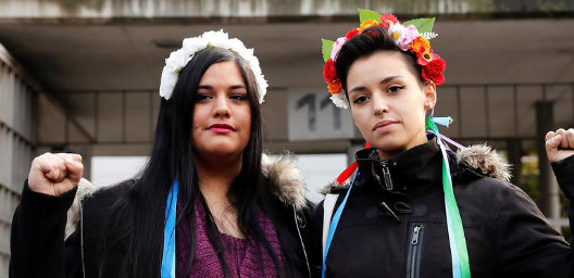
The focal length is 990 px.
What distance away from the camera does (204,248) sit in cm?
330

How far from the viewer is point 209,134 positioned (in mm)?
3386

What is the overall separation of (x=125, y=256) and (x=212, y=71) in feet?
2.34

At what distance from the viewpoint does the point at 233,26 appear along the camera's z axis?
316 inches

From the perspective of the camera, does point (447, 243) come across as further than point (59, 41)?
No

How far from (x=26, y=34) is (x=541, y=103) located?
581 centimetres

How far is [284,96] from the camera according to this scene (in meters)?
10.4

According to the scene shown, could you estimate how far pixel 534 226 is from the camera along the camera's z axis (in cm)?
296

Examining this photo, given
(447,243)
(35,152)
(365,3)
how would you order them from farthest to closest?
(35,152)
(365,3)
(447,243)

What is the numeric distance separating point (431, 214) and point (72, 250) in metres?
1.17

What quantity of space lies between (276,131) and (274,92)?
1218 millimetres

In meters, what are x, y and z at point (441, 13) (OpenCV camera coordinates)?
(1.20, -0.97, 7.68)

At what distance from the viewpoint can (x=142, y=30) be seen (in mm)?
8174

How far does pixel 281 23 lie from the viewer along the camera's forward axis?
7854 millimetres

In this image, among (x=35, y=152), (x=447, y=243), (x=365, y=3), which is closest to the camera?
(x=447, y=243)

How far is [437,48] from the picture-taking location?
8.85m

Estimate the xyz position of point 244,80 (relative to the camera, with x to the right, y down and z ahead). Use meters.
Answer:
(-0.15, -0.20, 3.48)

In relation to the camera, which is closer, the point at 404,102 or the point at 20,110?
the point at 404,102

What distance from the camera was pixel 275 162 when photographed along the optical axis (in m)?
3.73

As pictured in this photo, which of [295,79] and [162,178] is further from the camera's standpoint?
[295,79]

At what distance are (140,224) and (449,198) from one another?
1.02 metres

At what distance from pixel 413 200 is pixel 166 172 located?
2.88 feet

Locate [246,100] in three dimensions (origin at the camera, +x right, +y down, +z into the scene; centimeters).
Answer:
(-14, -14, 348)
